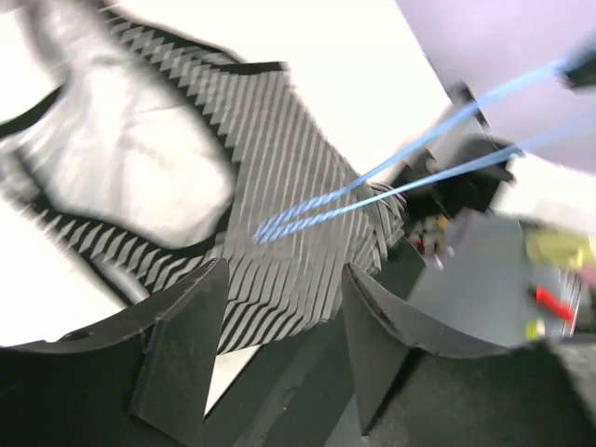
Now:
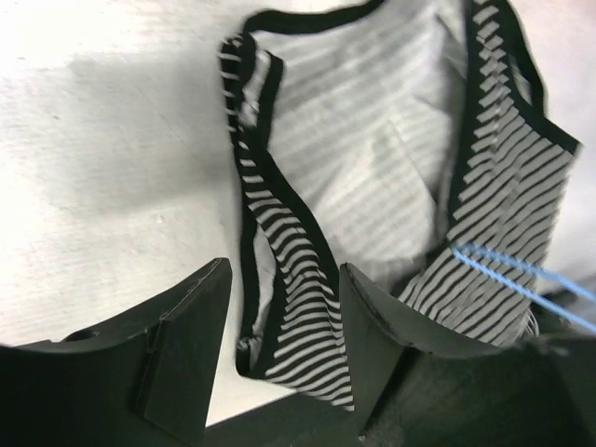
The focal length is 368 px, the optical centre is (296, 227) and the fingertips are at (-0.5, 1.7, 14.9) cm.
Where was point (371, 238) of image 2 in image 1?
[190, 211]
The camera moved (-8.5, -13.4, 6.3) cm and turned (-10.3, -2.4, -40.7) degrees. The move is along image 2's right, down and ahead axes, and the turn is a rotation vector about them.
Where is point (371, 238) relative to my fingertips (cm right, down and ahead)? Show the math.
Same point in image 1: (190, 211)
Lens distortion: small
With the camera's turn undone = (190, 211) rotated by (10.3, 2.4, 40.7) degrees = (261, 87)
Disparity in y = 87 − 238 = -151 px
Pixels from centre = 87 − 227 = -140 px
Depth = (focal length × move down − pixels from centre × move ahead) / disparity = (368 × (-13.4) − (-140) × 6.3) / (-151) = (-4931.2 − (-882)) / (-151) = -4049.2 / (-151) = 26.8 cm
Right of the camera = (x − centre x) × depth / focal length = (371 − 296) × 26.8 / 368 = 5.5 cm
Down from the camera = (y − centre y) × depth / focal length = (238 − 227) × 26.8 / 368 = 0.8 cm
Offset = (right, down, depth) − fingertips = (5.5, 0.8, 26.8) − (-0.5, 1.7, 14.9) = (6.0, -0.9, 11.9) cm
Would the fingertips close on that exact spot? no
